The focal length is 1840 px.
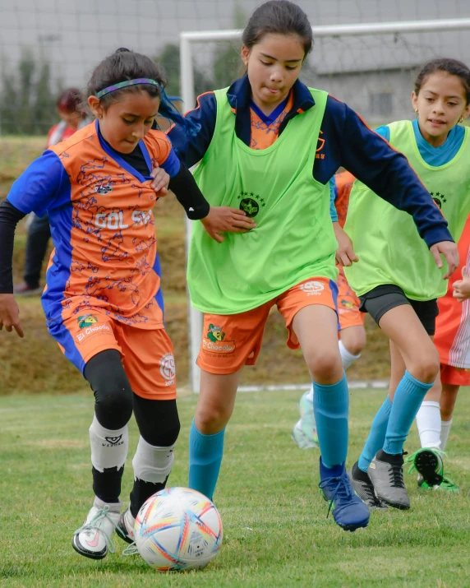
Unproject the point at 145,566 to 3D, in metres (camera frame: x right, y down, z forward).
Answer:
(-0.34, 1.01, 6.85)

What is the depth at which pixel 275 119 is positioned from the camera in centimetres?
781

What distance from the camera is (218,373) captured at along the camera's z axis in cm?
770

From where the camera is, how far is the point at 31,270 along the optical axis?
2269 centimetres

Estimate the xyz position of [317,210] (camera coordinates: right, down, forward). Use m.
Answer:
(0.35, -0.35, 7.71)

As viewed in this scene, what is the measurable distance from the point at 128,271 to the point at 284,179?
2.81ft

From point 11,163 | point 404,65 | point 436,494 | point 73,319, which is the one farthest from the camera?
point 11,163

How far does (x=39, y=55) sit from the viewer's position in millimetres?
27531

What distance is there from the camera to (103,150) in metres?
7.20

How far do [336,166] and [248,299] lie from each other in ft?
2.36

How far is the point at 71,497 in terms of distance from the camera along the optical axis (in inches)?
387

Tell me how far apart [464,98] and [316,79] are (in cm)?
1274

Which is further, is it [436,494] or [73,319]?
[436,494]

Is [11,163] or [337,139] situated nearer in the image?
[337,139]

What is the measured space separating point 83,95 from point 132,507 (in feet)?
5.60

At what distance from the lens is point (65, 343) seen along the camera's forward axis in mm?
7012

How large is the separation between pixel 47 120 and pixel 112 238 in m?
20.4

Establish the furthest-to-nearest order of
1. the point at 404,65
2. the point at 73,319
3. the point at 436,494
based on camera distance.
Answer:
the point at 404,65, the point at 436,494, the point at 73,319

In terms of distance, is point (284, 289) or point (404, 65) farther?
point (404, 65)

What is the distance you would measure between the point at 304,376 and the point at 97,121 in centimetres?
1604

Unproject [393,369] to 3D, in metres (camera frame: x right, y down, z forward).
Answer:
(0.82, 0.39, 9.52)

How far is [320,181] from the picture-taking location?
772 cm

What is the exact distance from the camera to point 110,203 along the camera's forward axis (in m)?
7.16
